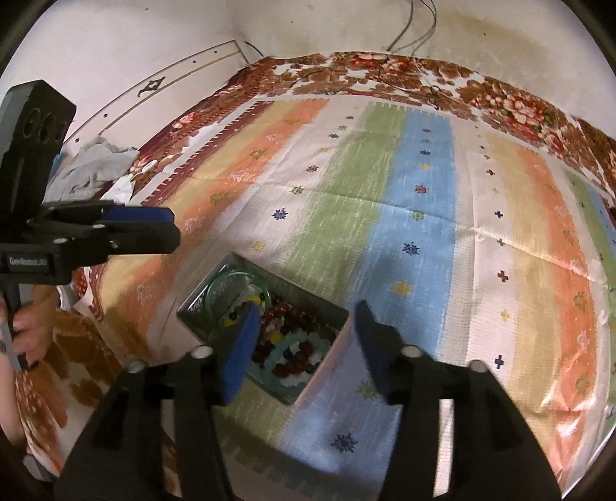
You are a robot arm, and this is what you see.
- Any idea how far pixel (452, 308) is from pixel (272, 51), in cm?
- 137.4 cm
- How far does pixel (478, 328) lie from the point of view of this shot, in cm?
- 20.2 cm
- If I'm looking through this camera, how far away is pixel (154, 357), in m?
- 0.235 m
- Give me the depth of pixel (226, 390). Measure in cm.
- 6.6 cm
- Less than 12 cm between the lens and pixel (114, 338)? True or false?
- False
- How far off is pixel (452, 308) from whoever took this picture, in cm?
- 22.4 cm
